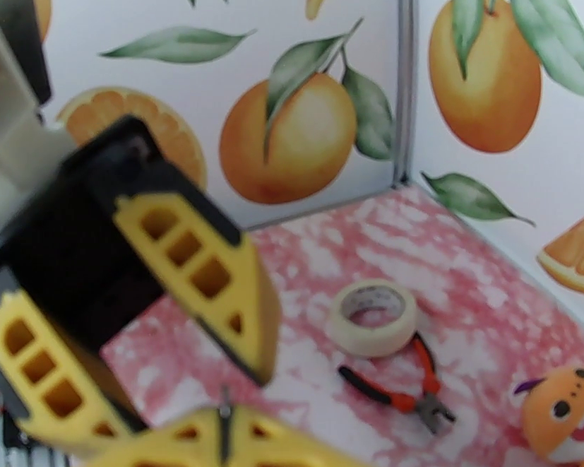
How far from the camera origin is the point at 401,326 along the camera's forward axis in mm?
566

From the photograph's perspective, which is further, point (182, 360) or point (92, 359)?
point (182, 360)

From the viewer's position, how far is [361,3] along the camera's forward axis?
2.543ft

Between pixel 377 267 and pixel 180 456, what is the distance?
0.684 metres

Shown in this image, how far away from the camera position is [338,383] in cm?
55.4

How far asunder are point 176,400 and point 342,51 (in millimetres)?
642

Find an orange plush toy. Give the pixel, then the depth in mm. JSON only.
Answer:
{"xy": [575, 438], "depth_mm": 376}

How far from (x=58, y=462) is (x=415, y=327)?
0.488 m

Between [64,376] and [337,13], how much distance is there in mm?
796

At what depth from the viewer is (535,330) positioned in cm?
59.8

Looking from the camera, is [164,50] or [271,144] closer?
[164,50]

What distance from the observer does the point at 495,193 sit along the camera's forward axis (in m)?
0.764

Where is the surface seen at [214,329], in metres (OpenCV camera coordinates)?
(-0.019, 0.025, 0.119)

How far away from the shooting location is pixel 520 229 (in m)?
0.723

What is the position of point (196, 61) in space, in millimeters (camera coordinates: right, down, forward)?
(-149, -277, 715)

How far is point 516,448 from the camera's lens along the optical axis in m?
0.449

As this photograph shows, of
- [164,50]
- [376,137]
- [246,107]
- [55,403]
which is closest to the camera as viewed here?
[55,403]

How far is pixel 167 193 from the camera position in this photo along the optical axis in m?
0.137
